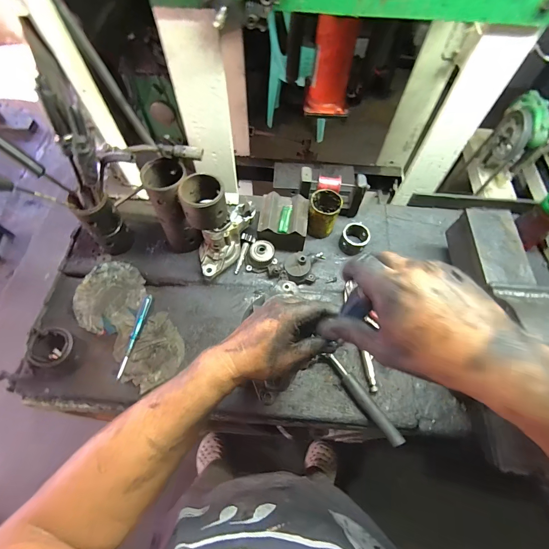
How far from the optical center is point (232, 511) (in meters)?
0.318

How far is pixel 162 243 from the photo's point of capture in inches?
31.93

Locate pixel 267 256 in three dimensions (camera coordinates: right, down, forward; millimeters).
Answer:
(-18, -45, 748)

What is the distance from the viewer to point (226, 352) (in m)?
0.356

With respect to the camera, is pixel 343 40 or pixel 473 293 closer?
pixel 473 293

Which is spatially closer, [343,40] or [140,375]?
[140,375]

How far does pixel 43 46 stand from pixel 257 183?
0.985 metres

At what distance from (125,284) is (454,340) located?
739 mm

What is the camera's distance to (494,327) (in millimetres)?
214

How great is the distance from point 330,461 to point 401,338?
1292mm

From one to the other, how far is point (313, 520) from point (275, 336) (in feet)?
0.618

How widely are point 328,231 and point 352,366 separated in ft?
1.142

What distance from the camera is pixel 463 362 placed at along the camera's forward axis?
8.36 inches

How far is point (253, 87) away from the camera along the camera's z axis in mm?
2056

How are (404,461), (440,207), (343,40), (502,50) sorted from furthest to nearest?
(404,461) > (440,207) > (343,40) > (502,50)

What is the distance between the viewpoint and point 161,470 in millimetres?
323

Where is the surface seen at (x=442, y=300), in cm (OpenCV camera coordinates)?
(12.4, 1.9, 22.5)

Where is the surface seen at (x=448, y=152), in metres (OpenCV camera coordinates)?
(0.474, -0.332, 0.830)

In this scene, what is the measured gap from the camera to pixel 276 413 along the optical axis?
25.11 inches

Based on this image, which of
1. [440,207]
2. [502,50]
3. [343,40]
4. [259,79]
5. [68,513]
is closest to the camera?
[68,513]

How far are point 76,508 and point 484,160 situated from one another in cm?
133.7

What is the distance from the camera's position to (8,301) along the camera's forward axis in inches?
64.37

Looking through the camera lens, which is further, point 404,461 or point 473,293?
point 404,461
